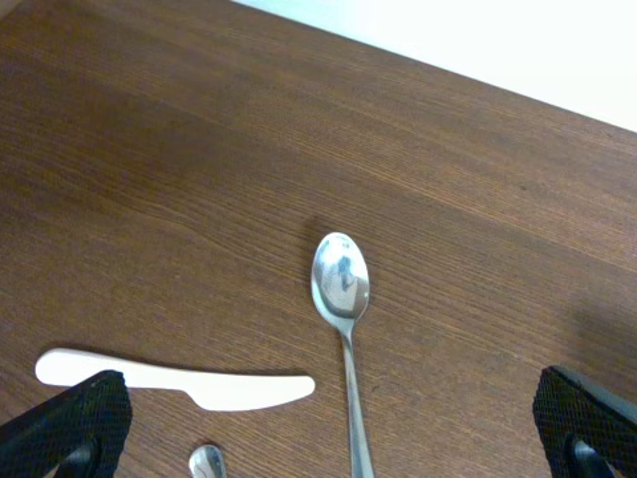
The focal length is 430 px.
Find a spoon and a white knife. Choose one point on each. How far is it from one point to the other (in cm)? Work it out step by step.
Spoon: at (339, 271), depth ≈ 29.7 cm
White knife: at (223, 392), depth ≈ 27.6 cm
Difference in the image plane ≈ 10.6 cm
Depth difference = 29.7 - 27.6 = 2.1 cm
Total distance = sqrt(difference in the image plane^2 + depth difference^2) = sqrt(10.6^2 + 2.1^2) = 10.8 cm
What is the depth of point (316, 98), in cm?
39.2
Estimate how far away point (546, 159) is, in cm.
37.5
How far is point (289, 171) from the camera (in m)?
0.356
